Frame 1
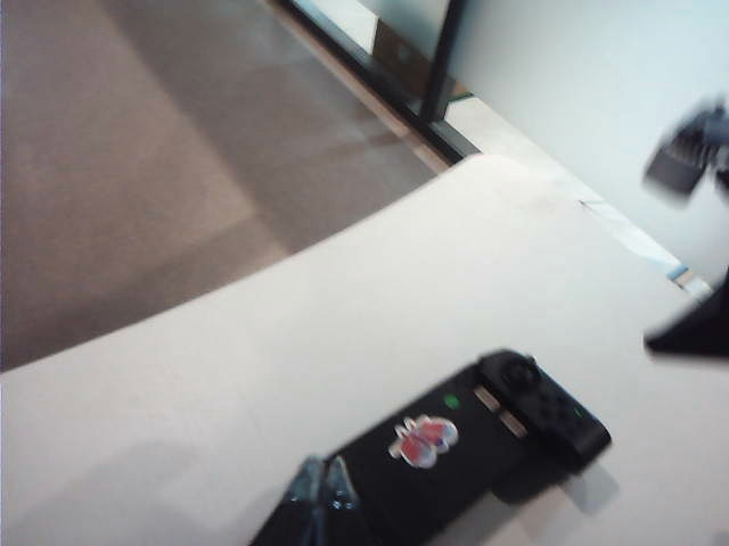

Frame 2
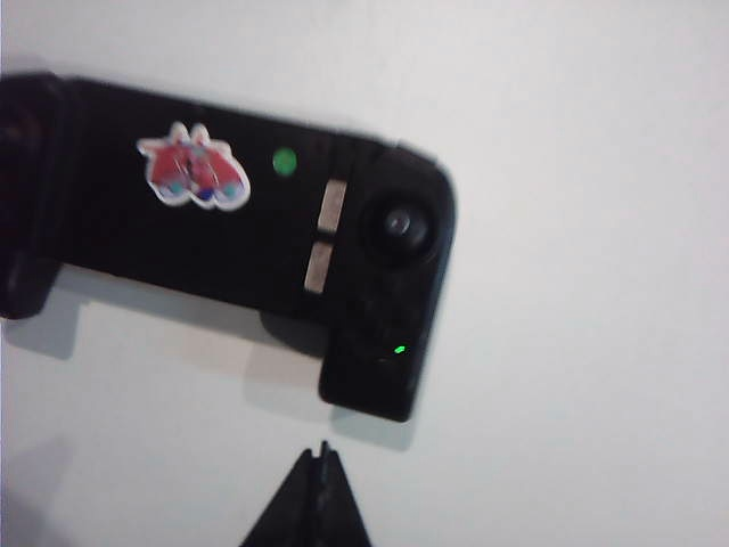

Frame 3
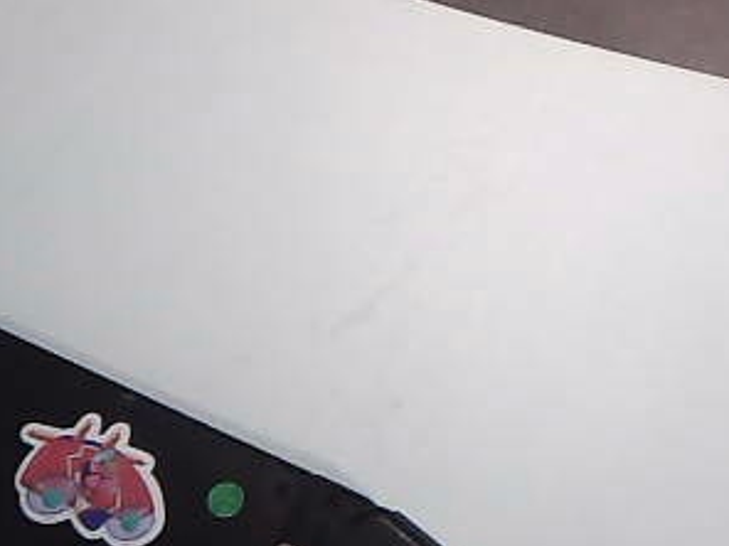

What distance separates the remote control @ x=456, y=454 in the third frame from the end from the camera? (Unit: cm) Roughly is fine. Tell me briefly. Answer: I'd estimate 35 cm.
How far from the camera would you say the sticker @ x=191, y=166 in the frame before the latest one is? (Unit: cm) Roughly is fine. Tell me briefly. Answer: The depth is 21 cm.
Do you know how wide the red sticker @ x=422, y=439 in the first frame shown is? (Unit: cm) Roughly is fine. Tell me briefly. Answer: roughly 4 cm
